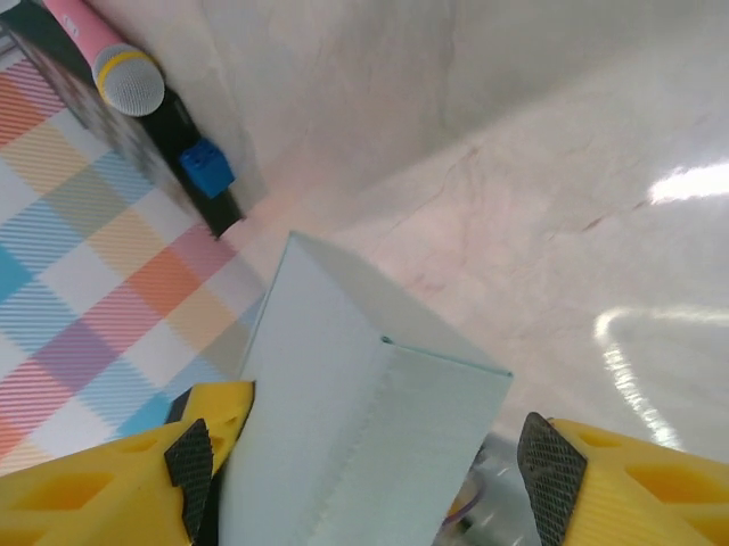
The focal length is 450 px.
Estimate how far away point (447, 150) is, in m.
0.196
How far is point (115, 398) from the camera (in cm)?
72.7
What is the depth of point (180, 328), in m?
0.771
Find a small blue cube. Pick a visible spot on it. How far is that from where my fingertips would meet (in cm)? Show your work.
Where the fingertips would meet: pixel (366, 443), depth ≈ 9.3 cm
Small blue cube: pixel (204, 166), depth ≈ 41.8 cm
Forward = object depth - fingertip depth = 41.8 - 9.3 = 32.5 cm
Right of the fingertips ≈ -14.6 cm
Down from the fingertips ≈ -13.6 cm
Straight-line distance = sqrt(forward^2 + right^2 + down^2) = sqrt(32.5^2 + (-14.6)^2 + (-13.6)^2) = 38.1 cm
